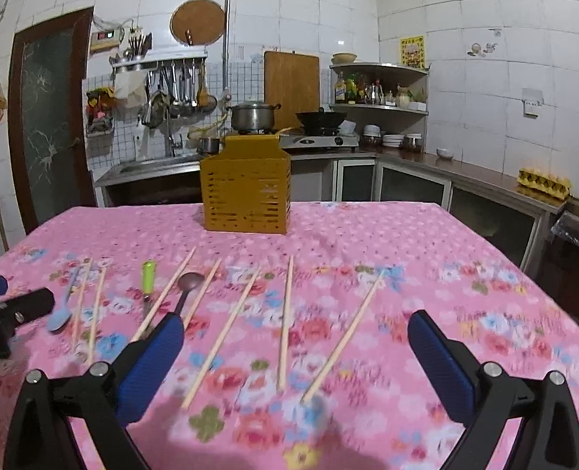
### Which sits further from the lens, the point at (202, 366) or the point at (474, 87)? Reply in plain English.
That's the point at (474, 87).

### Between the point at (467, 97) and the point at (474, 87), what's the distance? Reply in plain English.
~9.7 cm

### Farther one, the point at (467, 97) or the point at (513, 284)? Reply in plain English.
The point at (467, 97), I'd say.

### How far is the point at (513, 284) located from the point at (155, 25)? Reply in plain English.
Best guess: 200.0 cm.

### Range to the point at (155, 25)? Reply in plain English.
I'd say 115.5 cm.

